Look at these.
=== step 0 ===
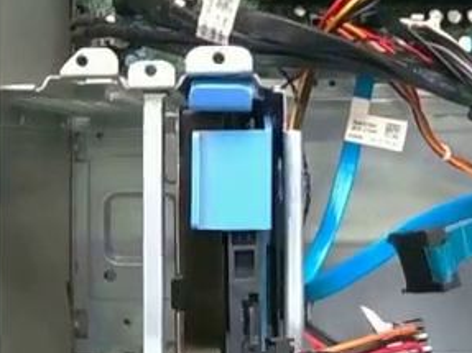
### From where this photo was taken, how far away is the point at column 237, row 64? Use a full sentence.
In this image, the depth of the point at column 237, row 64 is roughly 0.169 m.

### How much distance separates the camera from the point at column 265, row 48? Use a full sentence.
Seen from the camera, the point at column 265, row 48 lies at a depth of 0.242 m.

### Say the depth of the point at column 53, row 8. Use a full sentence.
As far as I can tell, the point at column 53, row 8 is 0.274 m from the camera.

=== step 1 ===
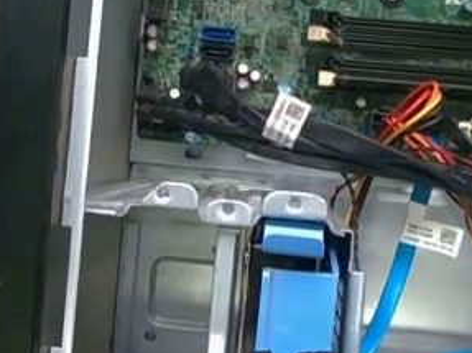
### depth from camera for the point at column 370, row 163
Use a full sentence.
The point at column 370, row 163 lies at roughly 0.249 m from the camera.

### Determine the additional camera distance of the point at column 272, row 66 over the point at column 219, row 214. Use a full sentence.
Along the depth axis, the point at column 272, row 66 lies beyond the point at column 219, row 214 by 0.138 m.

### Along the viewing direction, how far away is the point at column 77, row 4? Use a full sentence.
The distance from the camera to the point at column 77, row 4 is 0.168 m.

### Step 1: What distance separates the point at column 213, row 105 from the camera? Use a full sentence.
The point at column 213, row 105 has a depth from the camera of 0.269 m.

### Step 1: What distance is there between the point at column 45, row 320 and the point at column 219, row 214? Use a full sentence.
The Euclidean distance from the point at column 45, row 320 to the point at column 219, row 214 measures 0.053 m.

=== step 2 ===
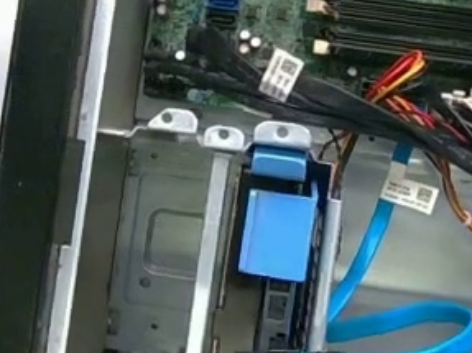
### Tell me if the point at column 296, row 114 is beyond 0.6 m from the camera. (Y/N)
N

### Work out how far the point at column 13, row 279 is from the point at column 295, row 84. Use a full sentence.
The 3D distance between the point at column 13, row 279 and the point at column 295, row 84 comes to 0.136 m.

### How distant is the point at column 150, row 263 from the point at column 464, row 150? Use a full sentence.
The distance separating the point at column 464, row 150 and the point at column 150, row 263 is roughly 0.177 m.

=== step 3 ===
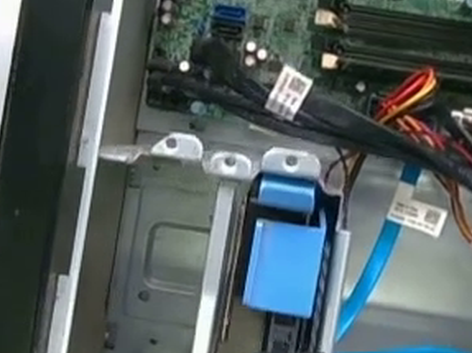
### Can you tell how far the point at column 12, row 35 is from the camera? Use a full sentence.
The distance from the camera to the point at column 12, row 35 is 0.360 m.

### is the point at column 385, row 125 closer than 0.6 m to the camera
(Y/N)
Y

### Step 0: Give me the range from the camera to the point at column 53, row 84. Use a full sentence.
The depth of the point at column 53, row 84 is 0.181 m.

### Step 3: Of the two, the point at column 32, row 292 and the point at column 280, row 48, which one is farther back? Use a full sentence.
Out of the point at column 32, row 292 and the point at column 280, row 48, the one further from the camera is the point at column 280, row 48.

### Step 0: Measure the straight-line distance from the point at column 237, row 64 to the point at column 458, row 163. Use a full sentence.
The point at column 458, row 163 lies at a distance from the point at column 237, row 64 of about 0.174 m.

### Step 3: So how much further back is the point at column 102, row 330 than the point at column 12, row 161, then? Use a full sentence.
The point at column 102, row 330 is farther from the camera than the point at column 12, row 161 by 0.161 m.

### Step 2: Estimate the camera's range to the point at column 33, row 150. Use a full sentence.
From the lens, the point at column 33, row 150 is about 0.190 m away.

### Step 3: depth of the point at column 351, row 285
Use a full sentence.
The point at column 351, row 285 is at a depth of 0.351 m.

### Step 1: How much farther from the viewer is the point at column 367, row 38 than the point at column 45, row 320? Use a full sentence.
The offset in depth of the point at column 367, row 38 relative to the point at column 45, row 320 is 0.133 m.

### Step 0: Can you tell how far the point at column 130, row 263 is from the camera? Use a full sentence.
The picture puts the point at column 130, row 263 at a depth of 0.330 m.

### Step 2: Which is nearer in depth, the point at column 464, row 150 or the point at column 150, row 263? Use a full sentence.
Between the point at column 464, row 150 and the point at column 150, row 263, the one more in the foreground is the point at column 464, row 150.

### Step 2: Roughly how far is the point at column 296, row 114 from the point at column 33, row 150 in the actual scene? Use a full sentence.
The direct distance between the point at column 296, row 114 and the point at column 33, row 150 works out to 0.124 m.

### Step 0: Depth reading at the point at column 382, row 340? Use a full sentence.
Along the camera's viewing axis, the point at column 382, row 340 is 0.183 m out.

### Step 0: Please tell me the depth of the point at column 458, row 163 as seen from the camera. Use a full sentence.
Seen from the camera, the point at column 458, row 163 lies at a depth of 0.306 m.

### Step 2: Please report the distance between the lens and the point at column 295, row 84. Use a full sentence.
The picture puts the point at column 295, row 84 at a depth of 0.269 m.

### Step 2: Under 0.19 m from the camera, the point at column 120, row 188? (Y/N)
N

